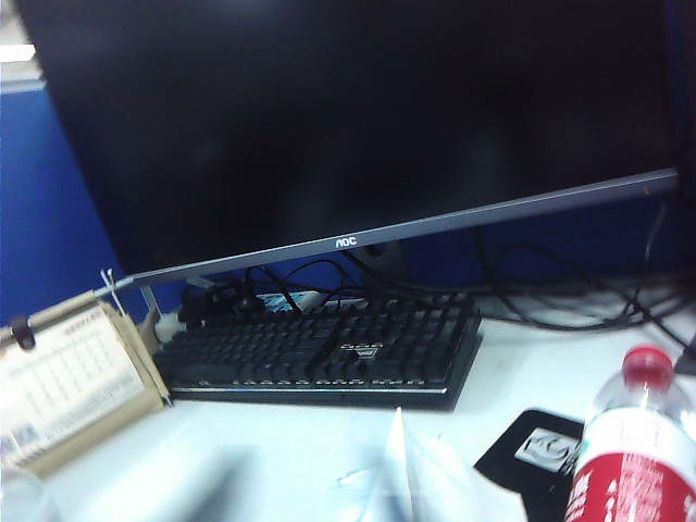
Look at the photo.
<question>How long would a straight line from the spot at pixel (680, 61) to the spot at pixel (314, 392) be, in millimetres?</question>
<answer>It's about 415 millimetres.</answer>
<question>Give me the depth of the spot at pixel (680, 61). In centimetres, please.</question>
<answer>Estimated at 37.9 centimetres.</answer>
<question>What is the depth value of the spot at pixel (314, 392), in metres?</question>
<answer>0.480 metres, roughly.</answer>
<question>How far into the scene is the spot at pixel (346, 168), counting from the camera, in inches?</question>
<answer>Approximately 19.6 inches.</answer>
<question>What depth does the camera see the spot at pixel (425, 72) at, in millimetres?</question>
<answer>I'd estimate 441 millimetres.</answer>
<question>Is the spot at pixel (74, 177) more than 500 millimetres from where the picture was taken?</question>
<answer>Yes.</answer>
